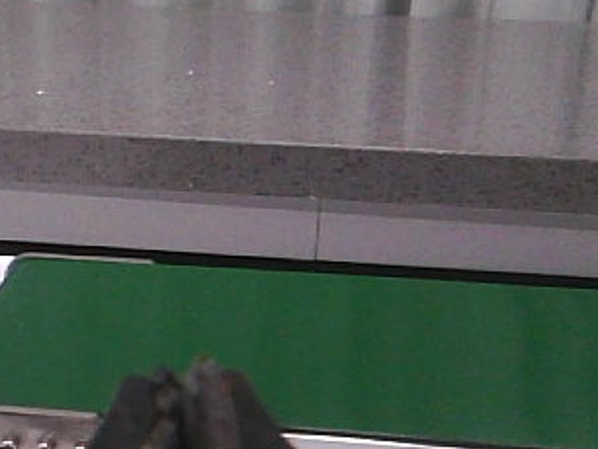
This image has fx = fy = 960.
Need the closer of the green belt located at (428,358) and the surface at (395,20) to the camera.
The green belt located at (428,358).
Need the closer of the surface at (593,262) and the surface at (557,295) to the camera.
The surface at (557,295).
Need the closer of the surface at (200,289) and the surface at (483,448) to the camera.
The surface at (483,448).
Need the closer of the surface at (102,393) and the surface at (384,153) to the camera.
The surface at (102,393).
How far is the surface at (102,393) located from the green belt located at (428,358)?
About 14.5 centimetres.
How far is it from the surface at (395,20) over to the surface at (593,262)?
About 60.4 centimetres.
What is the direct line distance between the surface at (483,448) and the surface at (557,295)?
About 15.2 centimetres.
